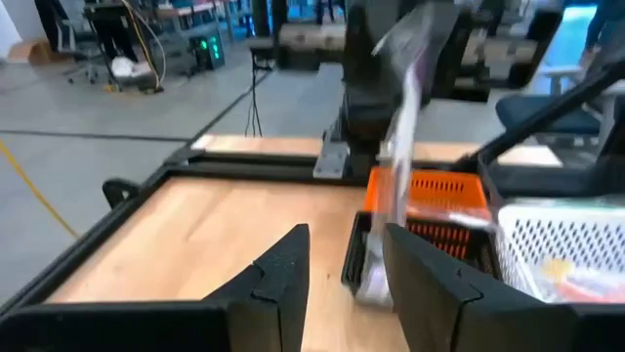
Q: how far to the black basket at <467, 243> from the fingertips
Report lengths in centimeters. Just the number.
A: 31.4
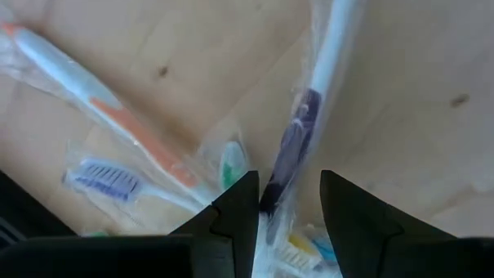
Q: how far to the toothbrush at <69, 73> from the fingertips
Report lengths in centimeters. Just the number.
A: 11.0
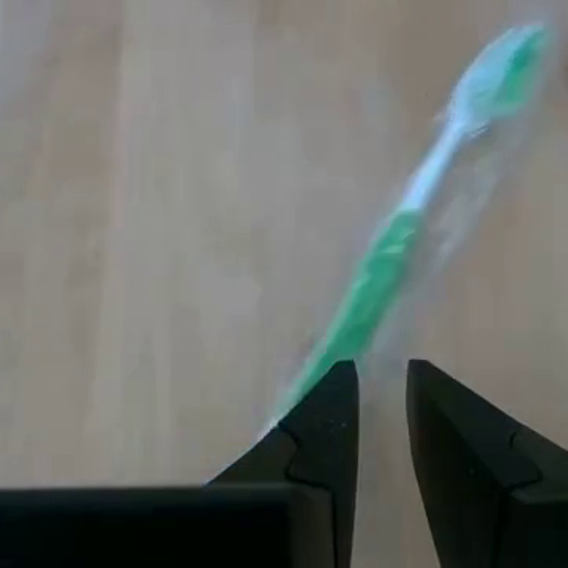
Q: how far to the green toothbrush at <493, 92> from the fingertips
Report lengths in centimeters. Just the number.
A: 9.8
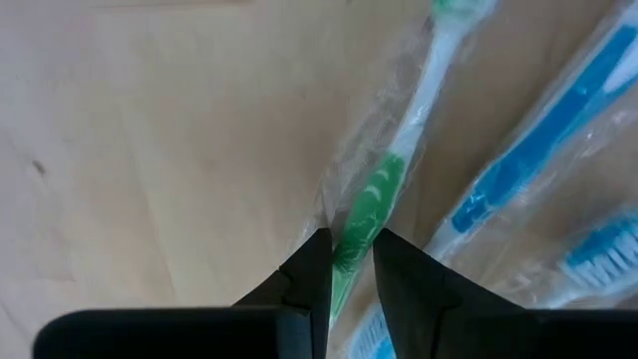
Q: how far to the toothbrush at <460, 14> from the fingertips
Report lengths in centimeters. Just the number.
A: 7.1
